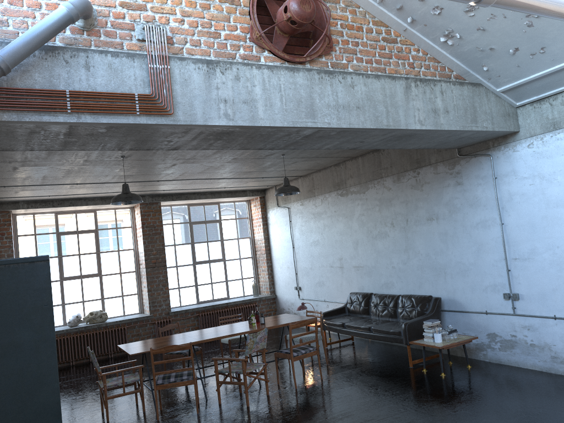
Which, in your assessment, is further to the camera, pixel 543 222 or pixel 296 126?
pixel 543 222

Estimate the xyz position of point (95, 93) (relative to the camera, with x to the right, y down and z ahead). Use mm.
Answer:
(-1632, -1031, 4263)

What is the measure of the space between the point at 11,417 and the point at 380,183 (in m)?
7.73

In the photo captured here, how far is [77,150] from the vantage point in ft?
16.9

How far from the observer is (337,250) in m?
11.2

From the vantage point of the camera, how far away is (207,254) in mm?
14137

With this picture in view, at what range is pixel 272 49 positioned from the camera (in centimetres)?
527

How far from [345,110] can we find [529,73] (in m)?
2.64

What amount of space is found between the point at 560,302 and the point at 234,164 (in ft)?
19.9

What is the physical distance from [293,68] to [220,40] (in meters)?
0.83

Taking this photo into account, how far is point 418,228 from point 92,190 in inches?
277

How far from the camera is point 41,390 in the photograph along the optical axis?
337 centimetres

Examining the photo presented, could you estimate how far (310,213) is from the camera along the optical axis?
39.7 feet

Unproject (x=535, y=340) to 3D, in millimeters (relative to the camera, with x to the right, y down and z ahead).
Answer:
(3629, 1852, 7003)

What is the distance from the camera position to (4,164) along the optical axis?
24.6 feet

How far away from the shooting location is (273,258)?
14066 millimetres

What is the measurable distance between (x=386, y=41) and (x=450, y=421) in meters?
4.58

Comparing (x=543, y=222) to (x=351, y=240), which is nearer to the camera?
(x=543, y=222)

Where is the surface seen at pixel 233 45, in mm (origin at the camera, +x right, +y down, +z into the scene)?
(-509, -1735, 5103)

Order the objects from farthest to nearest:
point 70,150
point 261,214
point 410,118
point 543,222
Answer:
point 261,214, point 543,222, point 410,118, point 70,150

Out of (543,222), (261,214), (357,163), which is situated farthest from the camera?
(261,214)

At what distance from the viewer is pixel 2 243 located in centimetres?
1107

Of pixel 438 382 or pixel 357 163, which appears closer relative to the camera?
pixel 438 382
